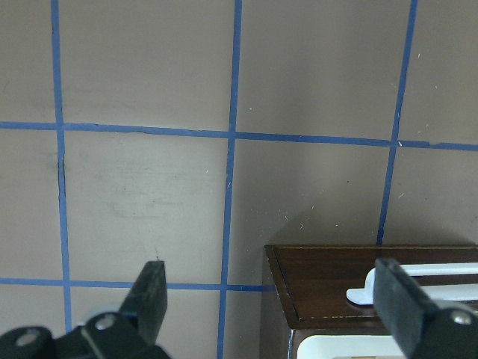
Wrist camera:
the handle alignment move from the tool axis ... right 8 in and down 5 in
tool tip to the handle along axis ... 8 in
